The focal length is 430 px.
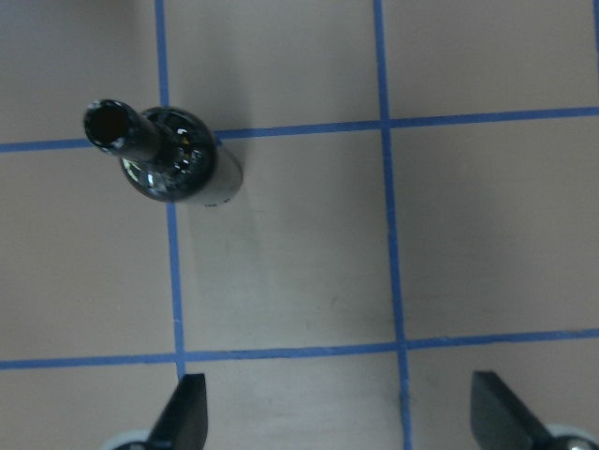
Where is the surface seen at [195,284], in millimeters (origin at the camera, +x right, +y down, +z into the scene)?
(-119, 66, 476)

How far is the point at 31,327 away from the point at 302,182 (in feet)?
1.120

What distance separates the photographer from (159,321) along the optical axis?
1.563 ft

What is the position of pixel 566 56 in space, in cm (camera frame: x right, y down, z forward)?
(28.7, -18.3, 47.0)

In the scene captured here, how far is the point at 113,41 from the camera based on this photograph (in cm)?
47.9

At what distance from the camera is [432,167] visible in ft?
1.550

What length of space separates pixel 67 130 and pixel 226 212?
19.8cm

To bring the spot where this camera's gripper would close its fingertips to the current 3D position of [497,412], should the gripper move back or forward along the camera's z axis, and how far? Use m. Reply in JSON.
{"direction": "back", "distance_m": 0.035}

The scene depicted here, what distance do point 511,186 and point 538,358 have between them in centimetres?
19.0

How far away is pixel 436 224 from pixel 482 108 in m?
0.136

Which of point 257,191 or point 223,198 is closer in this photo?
point 223,198

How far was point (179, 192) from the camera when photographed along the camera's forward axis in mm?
309

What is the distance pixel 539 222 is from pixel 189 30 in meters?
0.438

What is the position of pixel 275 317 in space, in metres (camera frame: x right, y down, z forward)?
(-0.031, 0.102, 0.475)

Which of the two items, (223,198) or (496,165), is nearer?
(223,198)

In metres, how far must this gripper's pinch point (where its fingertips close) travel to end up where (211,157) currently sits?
0.204

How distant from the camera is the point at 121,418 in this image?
1.564 ft

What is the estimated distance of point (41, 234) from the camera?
0.479 m

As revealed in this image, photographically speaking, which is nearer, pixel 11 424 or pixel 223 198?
pixel 223 198

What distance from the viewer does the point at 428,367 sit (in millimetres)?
472

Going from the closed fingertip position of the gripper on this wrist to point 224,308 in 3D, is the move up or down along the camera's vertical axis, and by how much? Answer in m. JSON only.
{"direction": "down", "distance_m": 0.034}

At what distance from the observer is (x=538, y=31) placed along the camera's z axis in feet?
1.545

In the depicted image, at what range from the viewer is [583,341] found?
18.47 inches

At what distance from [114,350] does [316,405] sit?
9.08 inches

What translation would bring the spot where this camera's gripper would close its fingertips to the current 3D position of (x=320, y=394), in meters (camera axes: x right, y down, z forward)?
(0.007, 0.127, 0.313)
